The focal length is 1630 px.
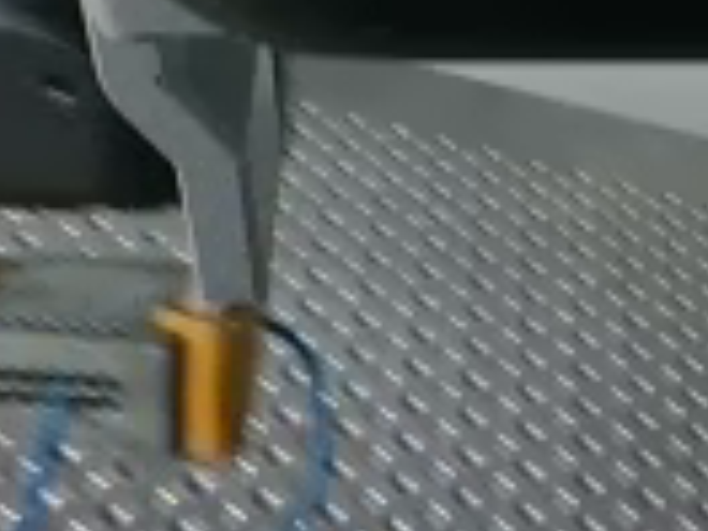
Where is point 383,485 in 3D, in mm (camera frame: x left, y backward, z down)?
(-9, -503, 67)

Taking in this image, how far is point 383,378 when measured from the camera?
1.796ft

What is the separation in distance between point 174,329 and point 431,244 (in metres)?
0.35

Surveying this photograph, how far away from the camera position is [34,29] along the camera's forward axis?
248mm

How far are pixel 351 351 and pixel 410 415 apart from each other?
0.04m

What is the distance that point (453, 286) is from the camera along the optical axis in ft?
1.97

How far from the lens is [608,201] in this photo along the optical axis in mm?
678

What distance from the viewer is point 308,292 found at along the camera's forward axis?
0.58 meters

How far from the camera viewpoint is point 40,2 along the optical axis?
0.25m

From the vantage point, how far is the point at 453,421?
1.755 feet

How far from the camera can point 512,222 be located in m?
0.65

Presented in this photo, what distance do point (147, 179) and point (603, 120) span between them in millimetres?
507

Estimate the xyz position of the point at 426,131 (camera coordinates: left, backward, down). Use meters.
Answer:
(-0.031, -0.693, -0.057)

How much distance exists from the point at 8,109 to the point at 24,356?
4.7 centimetres

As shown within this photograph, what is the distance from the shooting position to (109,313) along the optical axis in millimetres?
287

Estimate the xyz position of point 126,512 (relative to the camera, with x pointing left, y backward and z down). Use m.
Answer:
(0.064, -0.471, 0.069)
